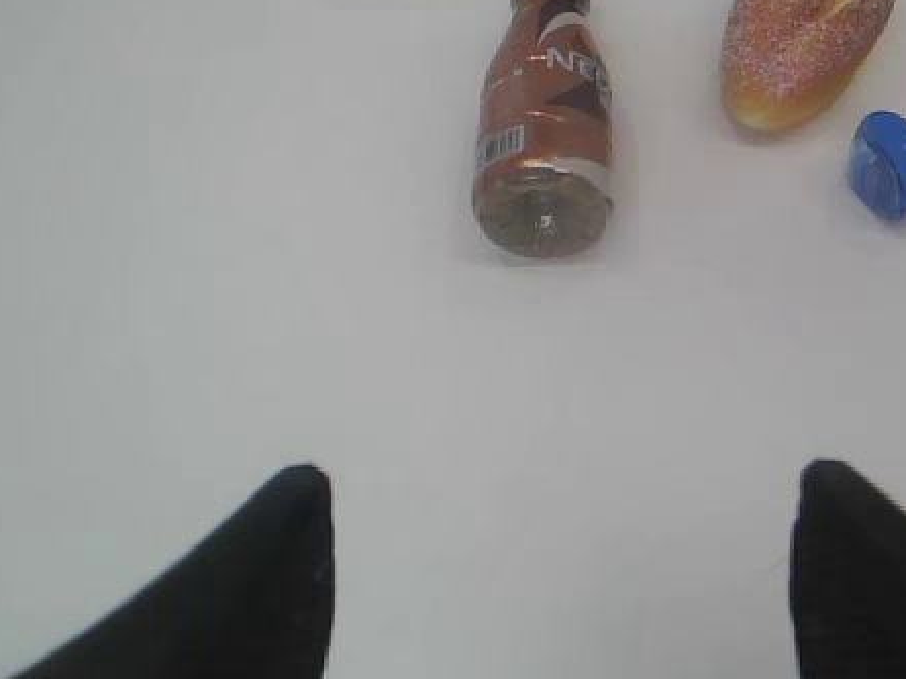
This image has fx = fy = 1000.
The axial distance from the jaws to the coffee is 281 mm.
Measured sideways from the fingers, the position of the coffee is 3 mm to the left.
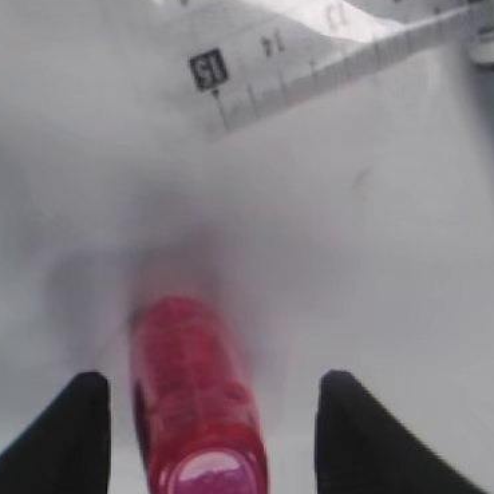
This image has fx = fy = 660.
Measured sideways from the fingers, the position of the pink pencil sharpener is 3 mm to the left.
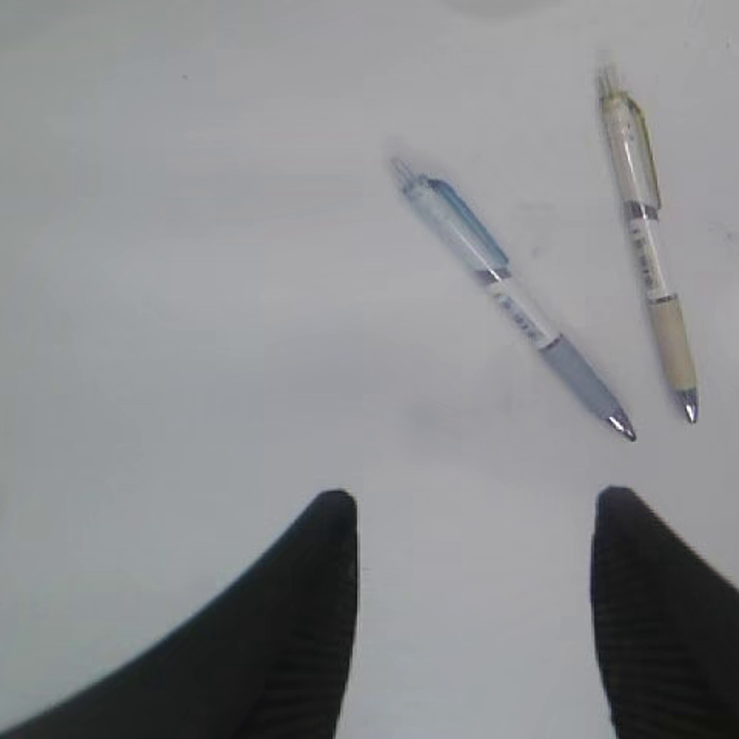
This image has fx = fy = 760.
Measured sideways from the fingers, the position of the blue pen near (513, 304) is 16 mm to the right.
